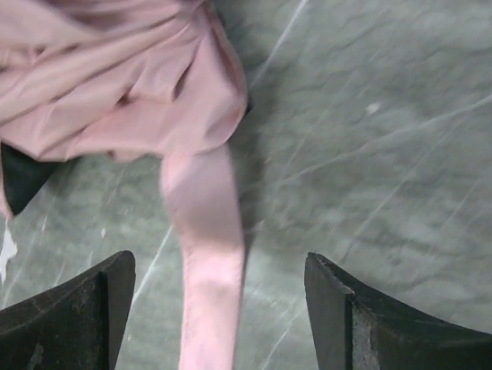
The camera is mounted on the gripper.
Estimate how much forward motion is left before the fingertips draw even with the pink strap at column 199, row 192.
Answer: 31 millimeters
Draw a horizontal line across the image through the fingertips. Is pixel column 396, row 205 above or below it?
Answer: above
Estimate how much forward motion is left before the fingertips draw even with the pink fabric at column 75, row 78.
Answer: 72 millimeters
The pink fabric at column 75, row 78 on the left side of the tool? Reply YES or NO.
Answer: YES
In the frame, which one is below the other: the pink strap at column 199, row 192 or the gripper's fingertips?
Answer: the gripper's fingertips
